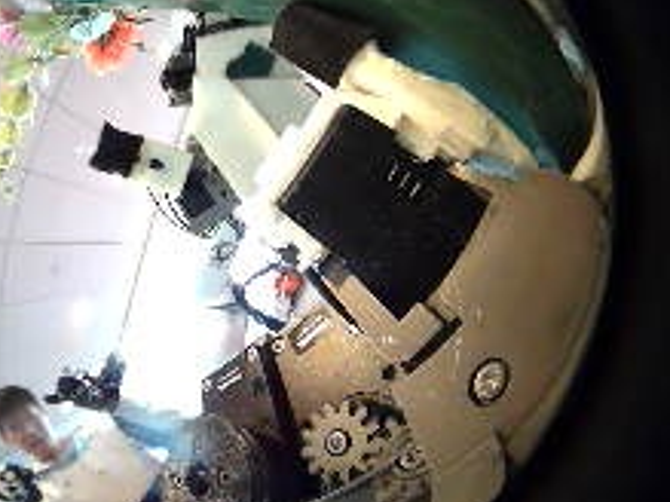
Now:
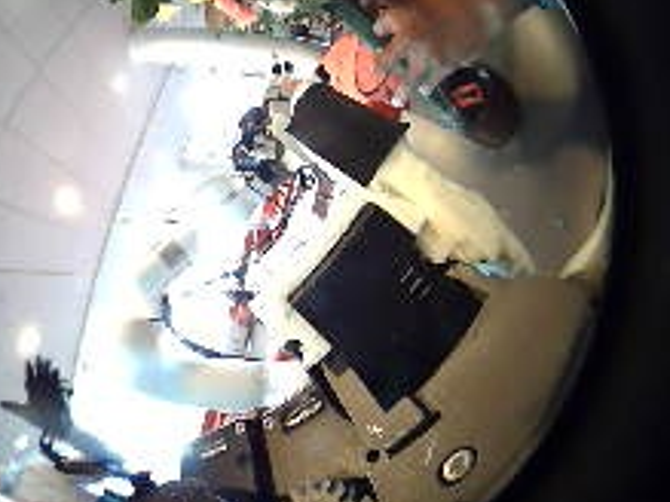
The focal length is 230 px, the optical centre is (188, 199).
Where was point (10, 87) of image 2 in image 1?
[53, 64]
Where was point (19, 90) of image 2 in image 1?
[63, 66]
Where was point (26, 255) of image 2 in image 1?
[79, 228]
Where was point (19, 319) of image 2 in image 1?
[75, 290]
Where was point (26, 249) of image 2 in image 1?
[79, 222]
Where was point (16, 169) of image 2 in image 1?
[66, 145]
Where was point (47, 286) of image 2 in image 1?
[99, 256]
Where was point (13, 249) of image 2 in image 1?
[67, 223]
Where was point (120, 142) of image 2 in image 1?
[167, 112]
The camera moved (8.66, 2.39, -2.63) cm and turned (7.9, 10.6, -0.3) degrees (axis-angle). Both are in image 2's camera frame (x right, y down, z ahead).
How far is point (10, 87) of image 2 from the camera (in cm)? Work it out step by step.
Match in image 1: (53, 64)
Lens distortion: too large to triangulate
Estimated depth: about 145.1 cm
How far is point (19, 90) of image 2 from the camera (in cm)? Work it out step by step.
Match in image 1: (63, 66)
Lens distortion: too large to triangulate
Estimated depth: about 154.4 cm
